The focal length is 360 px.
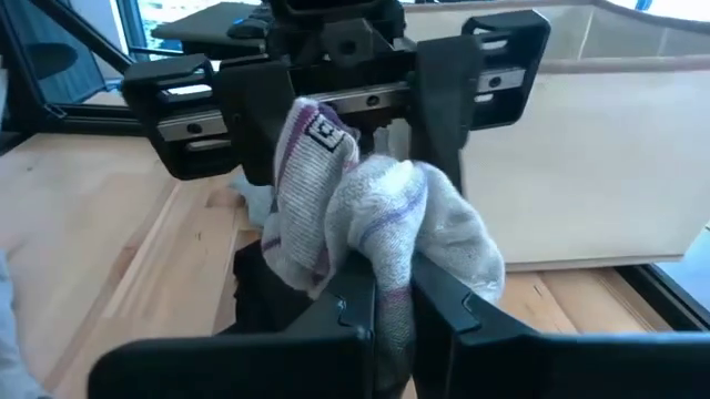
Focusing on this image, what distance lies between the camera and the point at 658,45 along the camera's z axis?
0.38m

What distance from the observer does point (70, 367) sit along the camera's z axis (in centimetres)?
24.5

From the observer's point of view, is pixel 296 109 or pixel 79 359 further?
pixel 79 359

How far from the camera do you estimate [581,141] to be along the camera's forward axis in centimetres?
27.7

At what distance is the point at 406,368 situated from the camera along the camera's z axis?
0.269 ft

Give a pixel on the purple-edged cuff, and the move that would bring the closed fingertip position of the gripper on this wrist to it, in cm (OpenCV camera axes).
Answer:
(311, 132), offset (-2.6, -3.8, -0.3)

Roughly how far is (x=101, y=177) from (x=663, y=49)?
65.0 cm

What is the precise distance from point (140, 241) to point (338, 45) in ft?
1.01

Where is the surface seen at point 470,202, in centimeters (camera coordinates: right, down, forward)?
(9.4, 0.2, 31.0)

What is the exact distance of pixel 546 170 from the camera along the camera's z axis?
11.48 inches

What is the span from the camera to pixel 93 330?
0.883 feet

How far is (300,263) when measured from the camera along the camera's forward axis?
110 mm

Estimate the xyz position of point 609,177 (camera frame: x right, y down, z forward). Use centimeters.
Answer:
(20.6, -1.8, 29.8)

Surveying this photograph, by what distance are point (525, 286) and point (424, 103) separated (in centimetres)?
28.3

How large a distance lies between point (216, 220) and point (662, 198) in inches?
17.01

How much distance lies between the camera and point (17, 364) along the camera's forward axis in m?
0.24

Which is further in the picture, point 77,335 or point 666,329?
point 666,329
